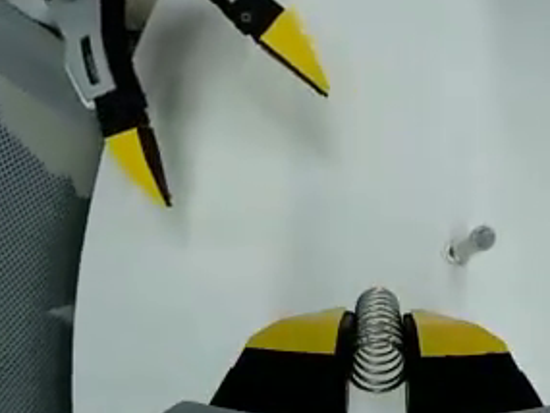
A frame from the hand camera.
Q: Which of the bare metal pin at column 469, row 242 and pixel column 423, row 213 is at the front, depth-wise?
A: Of the bare metal pin at column 469, row 242 and pixel column 423, row 213, the shallower in depth is the bare metal pin at column 469, row 242.
Q: Out of the small spring at column 381, row 319 and pixel column 55, row 161, which one is the farther away?
A: Out of the small spring at column 381, row 319 and pixel column 55, row 161, the one further from the camera is pixel column 55, row 161.
Q: Depth estimate for pixel column 469, row 29, please. Roughly is fine.
A: Looking through the camera, pixel column 469, row 29 is about 249 mm away.
